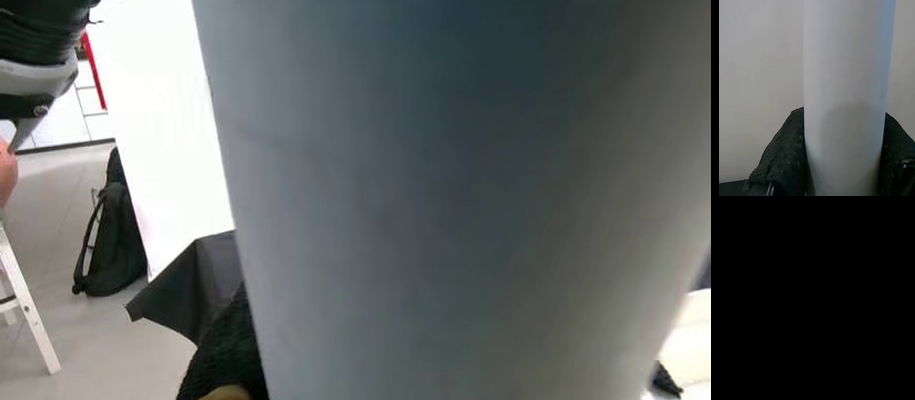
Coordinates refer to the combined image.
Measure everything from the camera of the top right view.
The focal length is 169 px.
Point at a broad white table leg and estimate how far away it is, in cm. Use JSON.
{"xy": [845, 93], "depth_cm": 5.6}
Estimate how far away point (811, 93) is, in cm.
6.2
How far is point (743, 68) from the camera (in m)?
0.39
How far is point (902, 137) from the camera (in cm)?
6.3
